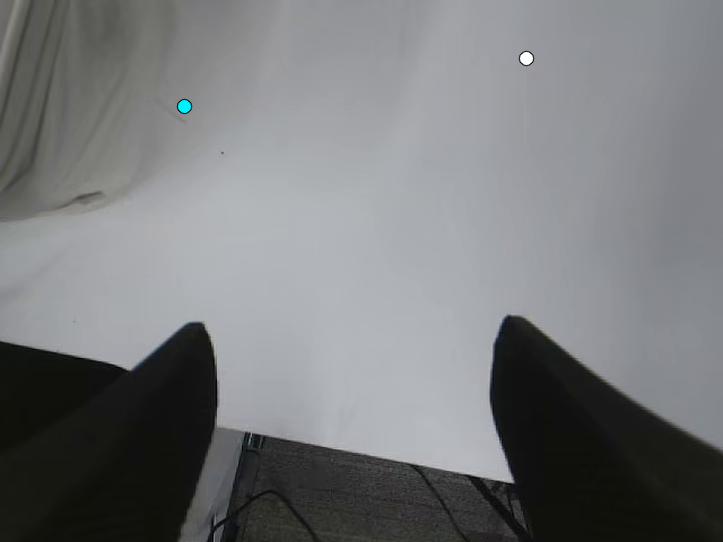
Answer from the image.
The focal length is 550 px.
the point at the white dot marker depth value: 29.6 centimetres
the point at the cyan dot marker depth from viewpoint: 28.9 centimetres
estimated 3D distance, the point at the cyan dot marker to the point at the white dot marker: 18.2 centimetres
